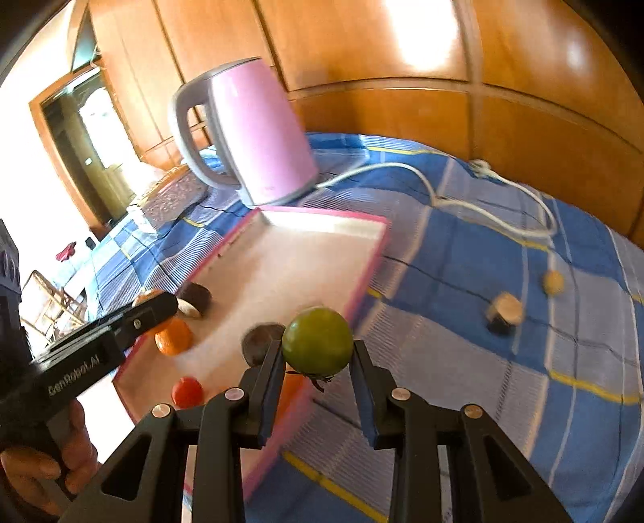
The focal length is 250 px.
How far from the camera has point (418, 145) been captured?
365 millimetres

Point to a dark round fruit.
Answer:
[262,342]

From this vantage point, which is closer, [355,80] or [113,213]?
[355,80]

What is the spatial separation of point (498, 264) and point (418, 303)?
105 millimetres

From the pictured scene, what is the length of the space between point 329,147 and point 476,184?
0.967ft

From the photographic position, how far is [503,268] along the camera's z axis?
20.3 centimetres

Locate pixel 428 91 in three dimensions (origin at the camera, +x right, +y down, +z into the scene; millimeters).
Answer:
(183, -308, 286)

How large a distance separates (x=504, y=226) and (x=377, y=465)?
0.281m

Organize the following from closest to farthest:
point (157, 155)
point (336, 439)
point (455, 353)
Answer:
point (336, 439)
point (455, 353)
point (157, 155)

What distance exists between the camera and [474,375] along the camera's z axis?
0.499 ft

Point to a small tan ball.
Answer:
[552,282]

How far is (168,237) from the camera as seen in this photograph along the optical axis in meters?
0.427

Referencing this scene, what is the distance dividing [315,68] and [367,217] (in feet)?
1.186

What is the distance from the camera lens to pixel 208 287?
0.276 metres

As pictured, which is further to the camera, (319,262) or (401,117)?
(401,117)

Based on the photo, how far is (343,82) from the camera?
351 mm

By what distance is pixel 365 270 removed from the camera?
0.202m

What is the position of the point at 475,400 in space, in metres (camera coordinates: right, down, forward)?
(0.117, 0.088, 0.139)

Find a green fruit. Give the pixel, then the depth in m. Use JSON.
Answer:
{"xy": [318, 340], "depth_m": 0.101}

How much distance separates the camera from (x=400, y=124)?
1.187 feet
